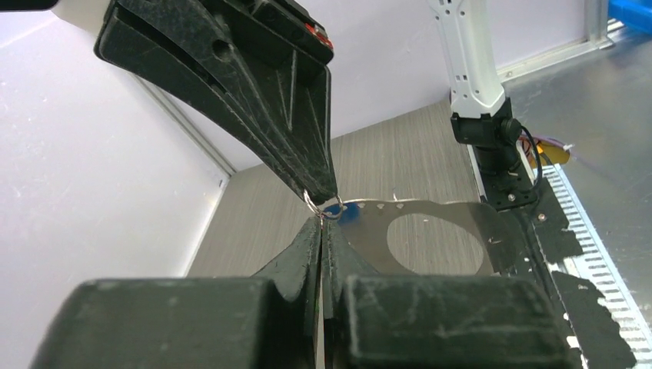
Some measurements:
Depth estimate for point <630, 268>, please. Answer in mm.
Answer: 398 mm.
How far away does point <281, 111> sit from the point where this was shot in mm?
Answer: 160 mm.
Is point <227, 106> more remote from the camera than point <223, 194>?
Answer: No.
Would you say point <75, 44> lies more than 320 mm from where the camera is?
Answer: Yes.
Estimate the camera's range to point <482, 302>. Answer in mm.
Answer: 33 mm.
